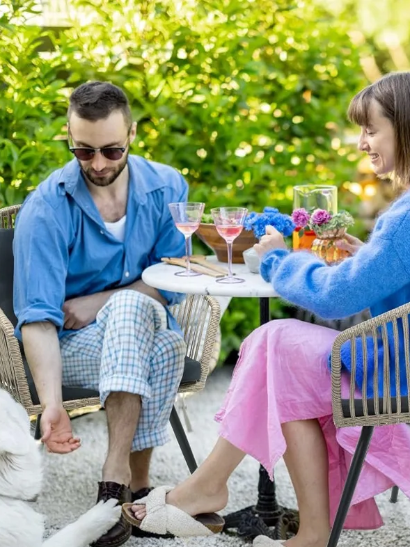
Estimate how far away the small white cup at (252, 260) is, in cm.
293.1
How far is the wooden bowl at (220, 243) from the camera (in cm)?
310.7
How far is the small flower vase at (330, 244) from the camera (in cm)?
287.7
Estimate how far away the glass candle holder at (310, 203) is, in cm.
297.3
